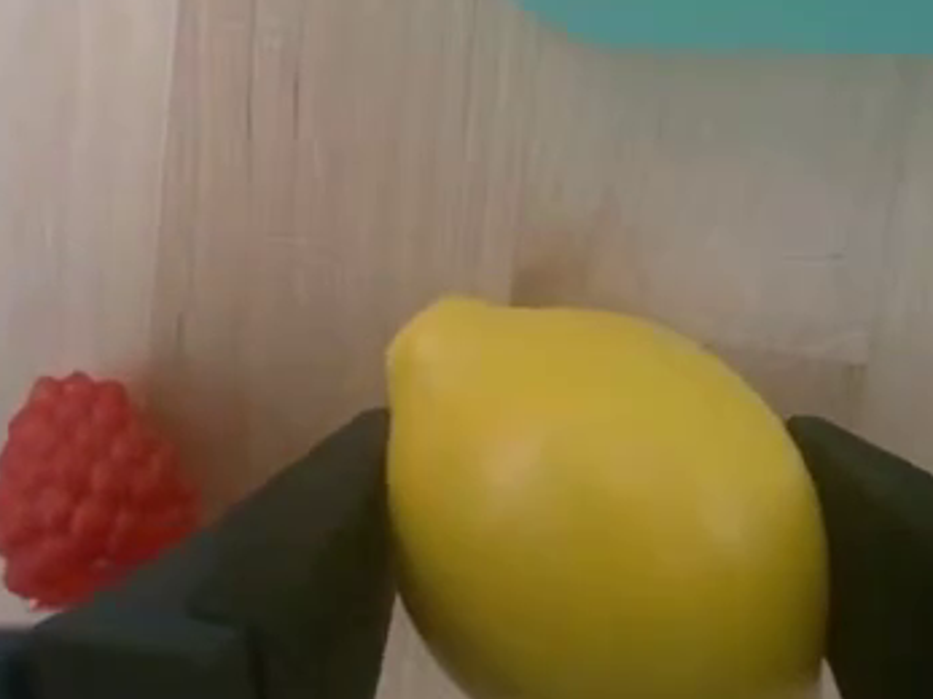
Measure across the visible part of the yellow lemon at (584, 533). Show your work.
Actual size ≈ 4.1 cm
Edges: (396, 527), (823, 541)
Size in pixels = √((823 − 396)² + (541 − 527)²) = 427 px
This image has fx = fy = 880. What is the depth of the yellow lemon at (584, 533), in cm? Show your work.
Distance from the camera = focal length × actual size ÷ size in pixels = 880 × 4.1 ÷ 427 = 8.4 cm
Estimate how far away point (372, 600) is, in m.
0.081
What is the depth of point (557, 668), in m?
0.078
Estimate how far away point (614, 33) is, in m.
0.113
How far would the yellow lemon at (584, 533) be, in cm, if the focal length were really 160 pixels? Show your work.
Distance from the camera = focal length × actual size ÷ size in pixels = 160 × 4.1 ÷ 427 = 1.5 cm
